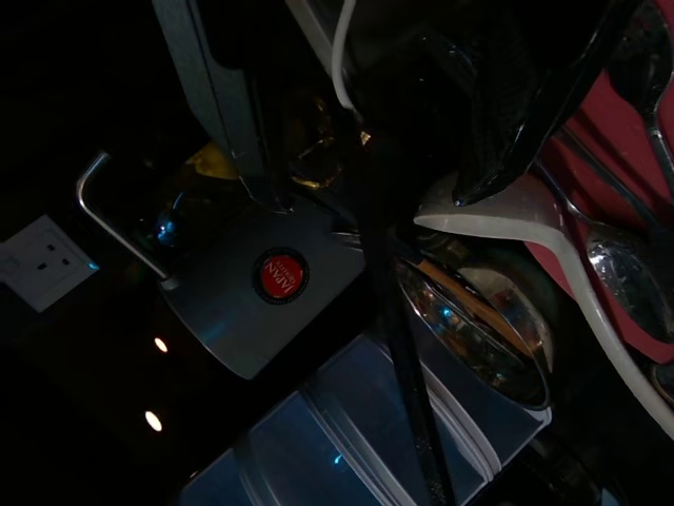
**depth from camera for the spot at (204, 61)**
66 millimetres

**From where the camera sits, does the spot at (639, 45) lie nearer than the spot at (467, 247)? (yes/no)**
Yes

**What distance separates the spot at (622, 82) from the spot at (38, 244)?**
558 millimetres

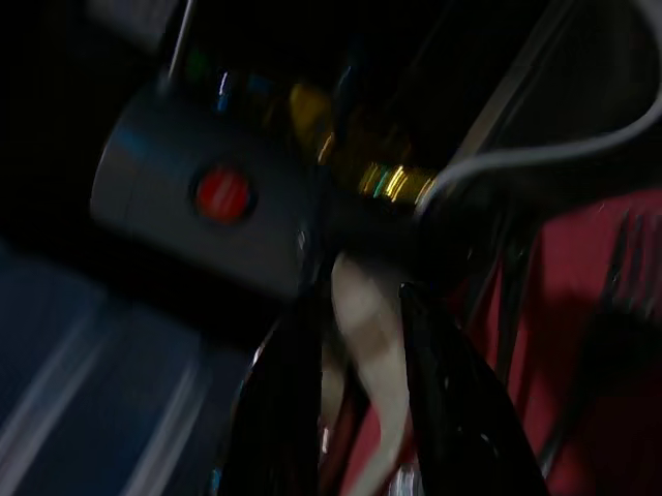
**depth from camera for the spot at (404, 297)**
97 millimetres

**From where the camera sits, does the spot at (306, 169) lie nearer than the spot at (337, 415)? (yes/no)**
No

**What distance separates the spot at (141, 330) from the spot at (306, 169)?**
233 millimetres

